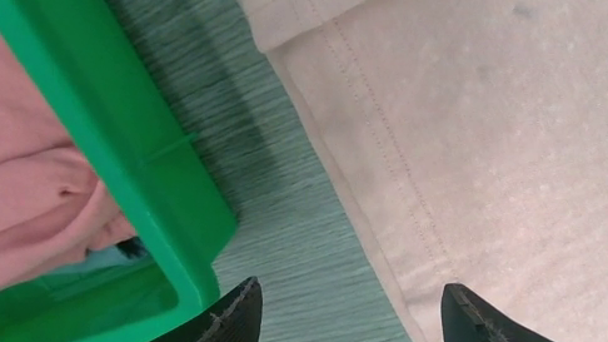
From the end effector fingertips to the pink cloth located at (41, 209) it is 15 cm.
